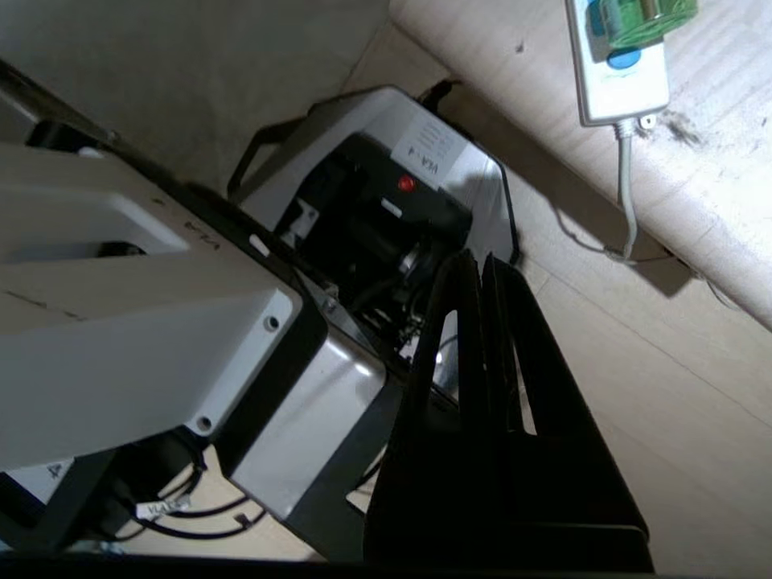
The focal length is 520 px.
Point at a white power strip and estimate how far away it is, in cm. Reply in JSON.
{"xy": [623, 75], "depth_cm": 32.6}
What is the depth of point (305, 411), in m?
0.380
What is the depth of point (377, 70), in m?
1.139
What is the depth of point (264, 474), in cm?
39.4
